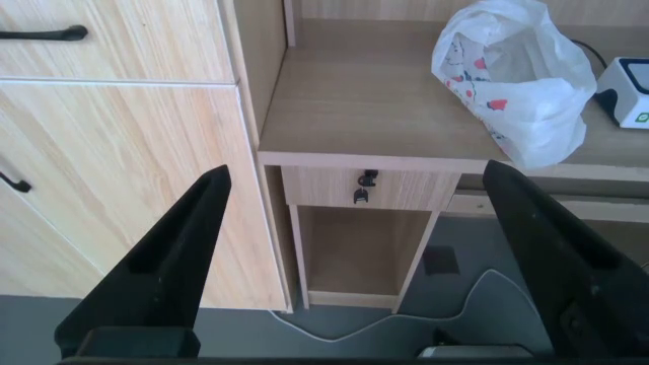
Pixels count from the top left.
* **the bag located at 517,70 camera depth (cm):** 61.4
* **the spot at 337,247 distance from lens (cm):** 103.1
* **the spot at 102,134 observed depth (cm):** 47.8
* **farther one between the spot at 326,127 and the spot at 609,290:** spot at 326,127
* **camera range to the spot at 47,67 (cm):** 40.3
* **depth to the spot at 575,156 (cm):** 49.2
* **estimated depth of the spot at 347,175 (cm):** 53.4
